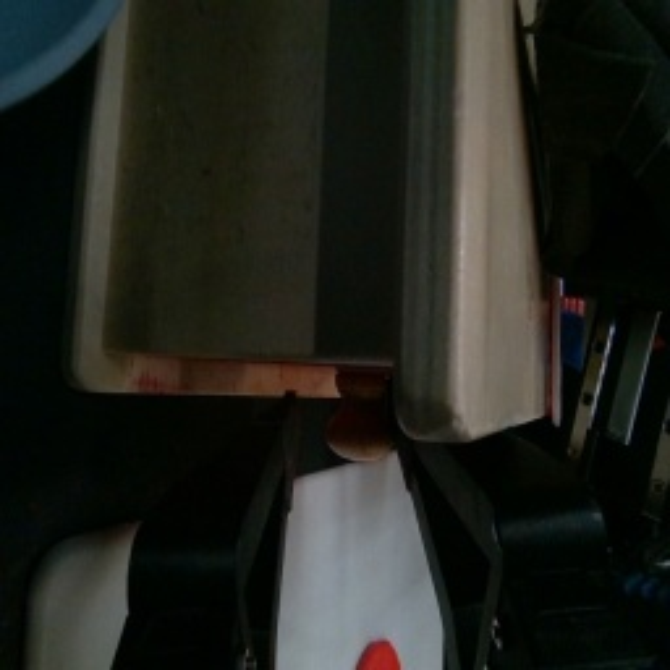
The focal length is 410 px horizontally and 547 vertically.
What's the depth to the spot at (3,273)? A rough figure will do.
10 cm.
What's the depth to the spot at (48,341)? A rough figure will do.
11 cm.
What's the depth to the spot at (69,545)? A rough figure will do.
11 cm.
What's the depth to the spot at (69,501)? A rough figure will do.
12 cm.
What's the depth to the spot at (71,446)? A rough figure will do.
12 cm.
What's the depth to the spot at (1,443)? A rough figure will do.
10 cm.
